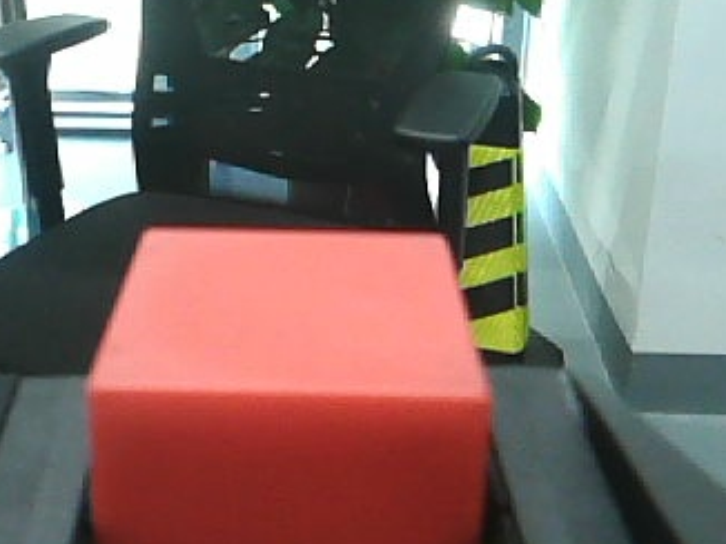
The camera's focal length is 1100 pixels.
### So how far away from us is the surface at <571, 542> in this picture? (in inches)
3.3 in

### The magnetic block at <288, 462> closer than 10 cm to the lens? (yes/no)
yes

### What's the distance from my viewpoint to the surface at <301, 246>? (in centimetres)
10.4 cm

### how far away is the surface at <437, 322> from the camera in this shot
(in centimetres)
9.4 cm

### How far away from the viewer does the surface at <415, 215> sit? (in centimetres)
142.7 cm

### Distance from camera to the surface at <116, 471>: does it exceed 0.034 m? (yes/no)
yes

